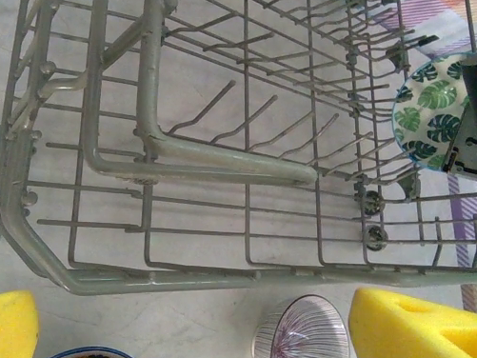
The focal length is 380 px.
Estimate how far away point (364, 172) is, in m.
0.514
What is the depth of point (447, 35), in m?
0.742
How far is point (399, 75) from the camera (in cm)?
65.9
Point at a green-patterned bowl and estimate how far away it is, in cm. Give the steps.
Position in the image: (433, 97)
Endpoints: (411, 158), (446, 57)
Size in the image = √((446 − 411)² + (158 − 57)²) = 107 px
Physical size ≈ 11.4 cm
Depth = focal length × physical size ÷ size in the image = 380 × 11.4 ÷ 107 = 40.5 cm
